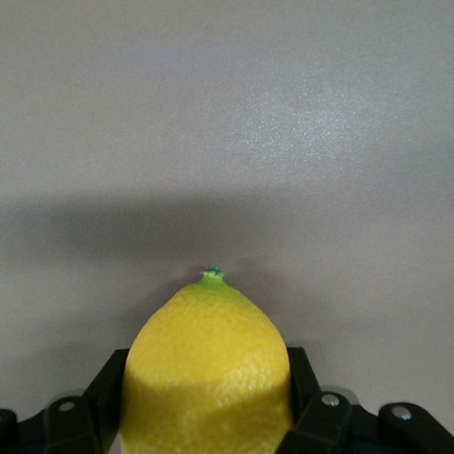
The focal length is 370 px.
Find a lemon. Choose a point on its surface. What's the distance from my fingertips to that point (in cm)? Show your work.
Where the fingertips would meet: pixel (210, 361), depth ~ 16.4 cm
Lemon: pixel (207, 378), depth ~ 11.4 cm
Ahead = object depth - fingertip depth = 11.4 - 16.4 = -5.0 cm
Right of the fingertips ~ 0.2 cm
Down from the fingertips ~ -1.3 cm
Straight-line distance = sqrt(ahead**2 + right**2 + down**2) = sqrt((-5.0)**2 + 0.2**2 + (-1.3)**2) = 5.2 cm
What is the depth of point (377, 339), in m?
0.16
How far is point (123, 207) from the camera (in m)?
0.15
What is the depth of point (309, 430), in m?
0.09
